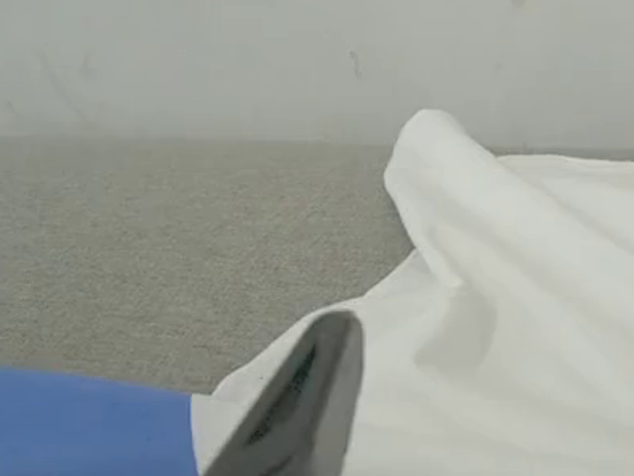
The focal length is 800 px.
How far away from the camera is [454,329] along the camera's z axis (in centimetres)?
28.9

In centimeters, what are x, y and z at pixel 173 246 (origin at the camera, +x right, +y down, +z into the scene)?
(-6.5, 0.4, 40.0)

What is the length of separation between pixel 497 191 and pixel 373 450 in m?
0.157

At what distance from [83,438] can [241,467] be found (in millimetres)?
210

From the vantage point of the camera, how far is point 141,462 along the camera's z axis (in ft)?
0.881

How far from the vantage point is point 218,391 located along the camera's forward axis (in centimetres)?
29.9

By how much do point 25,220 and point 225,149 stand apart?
0.114 meters

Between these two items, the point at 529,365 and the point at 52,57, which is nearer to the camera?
the point at 529,365

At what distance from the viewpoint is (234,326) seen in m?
0.334

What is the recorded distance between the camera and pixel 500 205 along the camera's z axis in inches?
14.13

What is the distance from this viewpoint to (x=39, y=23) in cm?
69.5

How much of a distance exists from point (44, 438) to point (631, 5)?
417 millimetres

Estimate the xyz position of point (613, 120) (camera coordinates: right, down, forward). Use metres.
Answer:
(0.211, -0.085, 0.546)

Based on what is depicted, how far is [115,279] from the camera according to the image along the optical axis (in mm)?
382

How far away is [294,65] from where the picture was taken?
24.63 inches

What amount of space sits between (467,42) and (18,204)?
0.975ft

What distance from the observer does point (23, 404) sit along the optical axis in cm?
30.0

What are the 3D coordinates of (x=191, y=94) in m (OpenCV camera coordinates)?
(-0.097, -0.115, 0.680)

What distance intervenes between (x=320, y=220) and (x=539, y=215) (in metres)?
0.110
